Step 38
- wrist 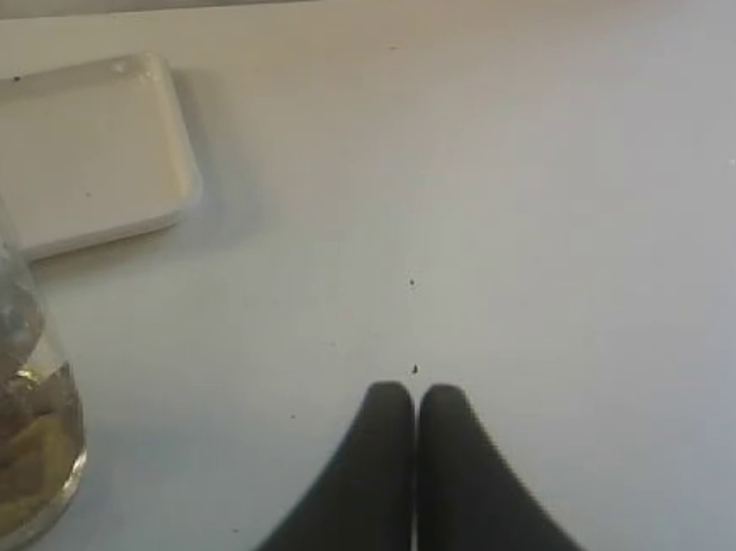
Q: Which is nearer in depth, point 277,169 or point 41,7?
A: I'd say point 277,169.
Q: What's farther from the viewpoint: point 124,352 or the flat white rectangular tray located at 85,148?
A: Looks like the flat white rectangular tray located at 85,148.
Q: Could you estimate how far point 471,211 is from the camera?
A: The camera is 45.0 centimetres from point 471,211.
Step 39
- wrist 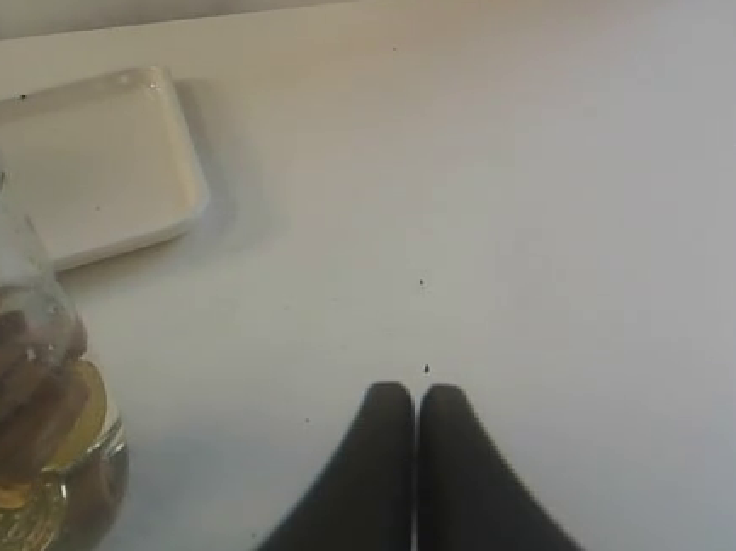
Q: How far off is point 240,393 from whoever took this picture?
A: Roughly 34.9 centimetres.
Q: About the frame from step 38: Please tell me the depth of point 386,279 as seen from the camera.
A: 41.3 centimetres.
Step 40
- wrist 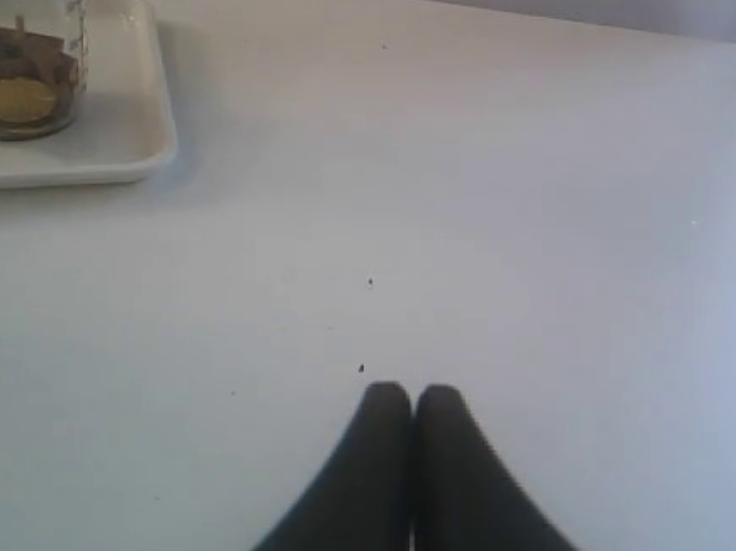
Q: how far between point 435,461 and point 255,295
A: Just about 28.1 centimetres.
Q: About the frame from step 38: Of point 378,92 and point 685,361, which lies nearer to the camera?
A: Point 685,361, I think.
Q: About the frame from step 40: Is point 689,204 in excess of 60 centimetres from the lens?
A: No
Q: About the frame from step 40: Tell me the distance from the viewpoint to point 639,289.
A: Point 639,289 sits about 39.0 centimetres away.
